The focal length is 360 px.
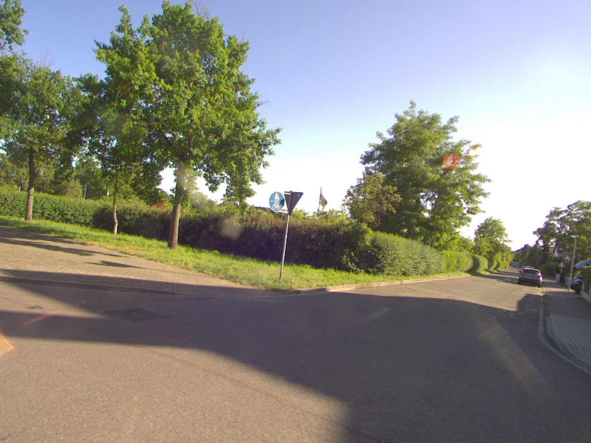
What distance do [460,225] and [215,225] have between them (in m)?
16.8

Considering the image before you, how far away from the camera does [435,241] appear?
84.2ft

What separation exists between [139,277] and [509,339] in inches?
346

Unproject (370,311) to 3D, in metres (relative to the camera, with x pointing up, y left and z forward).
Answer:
(-2.13, -1.85, 9.07)

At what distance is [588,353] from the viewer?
7.72 metres

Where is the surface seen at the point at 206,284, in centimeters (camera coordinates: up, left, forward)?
(-166, 247, 989)

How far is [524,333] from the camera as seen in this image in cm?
928

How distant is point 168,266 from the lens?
11.8 metres

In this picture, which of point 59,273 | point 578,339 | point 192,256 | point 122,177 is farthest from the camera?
point 122,177

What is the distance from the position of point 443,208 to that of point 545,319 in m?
17.8

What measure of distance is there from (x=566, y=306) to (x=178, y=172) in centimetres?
1824

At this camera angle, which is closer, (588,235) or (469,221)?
(469,221)

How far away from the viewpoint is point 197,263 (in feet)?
40.9

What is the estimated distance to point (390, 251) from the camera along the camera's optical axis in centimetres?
1813

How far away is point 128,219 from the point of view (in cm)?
2721

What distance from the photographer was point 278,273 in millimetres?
13192

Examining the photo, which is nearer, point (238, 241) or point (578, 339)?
point (578, 339)

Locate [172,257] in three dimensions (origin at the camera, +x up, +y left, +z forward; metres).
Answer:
(-1.29, 4.55, 13.20)

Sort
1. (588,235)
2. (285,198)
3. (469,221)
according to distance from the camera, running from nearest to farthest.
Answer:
(285,198) → (469,221) → (588,235)

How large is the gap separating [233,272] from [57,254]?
541 centimetres

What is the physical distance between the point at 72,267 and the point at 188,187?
4560mm

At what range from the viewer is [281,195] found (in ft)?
36.6

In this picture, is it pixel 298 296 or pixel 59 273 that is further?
pixel 298 296
